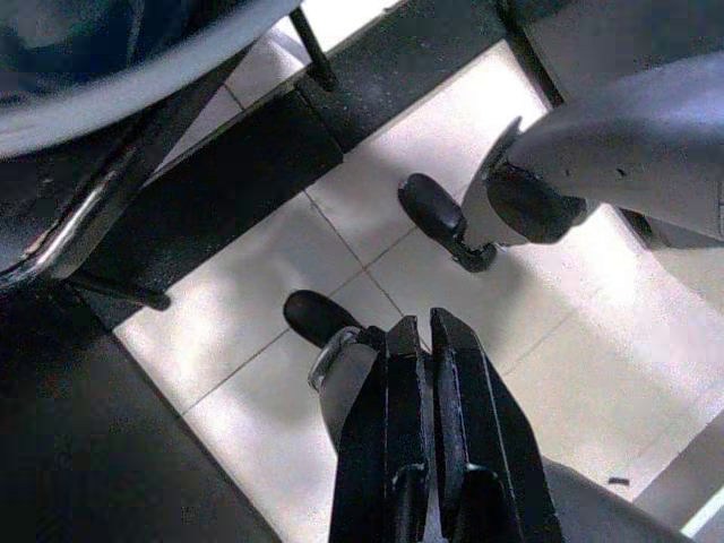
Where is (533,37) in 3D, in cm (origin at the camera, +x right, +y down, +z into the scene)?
(24.4, -34.6, 67.5)

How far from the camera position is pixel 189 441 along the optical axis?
2.116ft

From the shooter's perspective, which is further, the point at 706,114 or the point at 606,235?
the point at 606,235

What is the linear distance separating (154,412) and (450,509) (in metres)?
0.646

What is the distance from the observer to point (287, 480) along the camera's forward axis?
2.201 feet

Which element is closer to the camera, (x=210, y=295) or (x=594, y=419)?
(x=210, y=295)

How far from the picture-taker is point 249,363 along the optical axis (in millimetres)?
668

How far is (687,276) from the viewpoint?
809 mm

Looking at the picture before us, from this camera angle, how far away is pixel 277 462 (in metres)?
0.670

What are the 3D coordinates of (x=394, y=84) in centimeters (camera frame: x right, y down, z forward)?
(3.9, -28.1, 68.6)

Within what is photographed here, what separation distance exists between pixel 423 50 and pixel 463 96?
0.302 feet

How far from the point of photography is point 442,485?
0.073 m

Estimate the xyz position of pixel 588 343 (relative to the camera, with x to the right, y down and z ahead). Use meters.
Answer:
(0.367, 0.118, 0.763)

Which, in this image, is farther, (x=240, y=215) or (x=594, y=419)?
(x=594, y=419)

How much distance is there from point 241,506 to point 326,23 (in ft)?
2.243

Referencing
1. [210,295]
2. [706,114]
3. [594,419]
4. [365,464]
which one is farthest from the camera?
[594,419]

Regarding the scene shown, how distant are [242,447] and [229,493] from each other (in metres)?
0.063

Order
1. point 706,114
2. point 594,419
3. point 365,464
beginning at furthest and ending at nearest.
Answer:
point 594,419 > point 706,114 > point 365,464

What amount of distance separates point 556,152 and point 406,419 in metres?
0.281

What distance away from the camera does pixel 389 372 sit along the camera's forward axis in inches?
3.40

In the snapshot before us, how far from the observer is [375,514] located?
0.213 feet

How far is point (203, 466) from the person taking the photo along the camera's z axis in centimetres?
63.1

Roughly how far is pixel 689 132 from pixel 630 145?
1.34 inches
